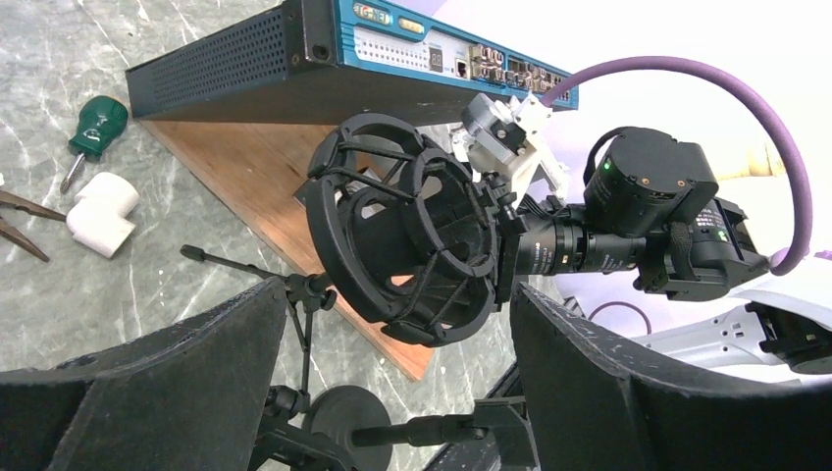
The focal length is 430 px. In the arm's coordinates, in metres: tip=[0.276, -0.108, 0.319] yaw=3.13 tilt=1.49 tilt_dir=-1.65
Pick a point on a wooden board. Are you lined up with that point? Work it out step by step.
Wooden board: at (246, 159)
Going straight down, the gripper lands at: (160, 413)
Error right in the picture ~ 0.000 m
Error up in the picture ~ 0.269 m
Picture right, in the arm's axes = (cos(yaw), sin(yaw)) = (cos(3.13), sin(3.13)) = (-1.000, 0.012)
Picture up, in the arm's axes = (-sin(yaw), cos(yaw)) = (-0.012, -1.000)
Move = error right * picture right + error up * picture up = 0.000 * (-1.000, 0.012) + 0.269 * (-0.012, -1.000) = (-0.003, -0.269) m
New position = tip + move = (0.276, -0.108) + (-0.003, -0.269) = (0.273, -0.377) m
Distance to move = sqrt((-0.003)**2 + (-0.269)**2) = 0.269 m
Lined up (within 0.02 m)? 0.269 >= 0.02, so no
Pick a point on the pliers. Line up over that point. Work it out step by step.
Pliers: at (22, 205)
Going straight down, the gripper lands at: (160, 413)
Error right in the picture ~ -0.148 m
Error up in the picture ~ 0.131 m
Picture right, in the arm's axes = (cos(yaw), sin(yaw)) = (cos(3.13), sin(3.13)) = (-1.000, 0.012)
Picture up, in the arm's axes = (-sin(yaw), cos(yaw)) = (-0.012, -1.000)
Move = error right * picture right + error up * picture up = -0.148 * (-1.000, 0.012) + 0.131 * (-0.012, -1.000) = (0.146, -0.133) m
New position = tip + move = (0.276, -0.108) + (0.146, -0.133) = (0.422, -0.241) m
Distance to move = sqrt(0.146**2 + (-0.133)**2) = 0.197 m
Lined up already (within 0.02 m)? 0.197 >= 0.02, so no
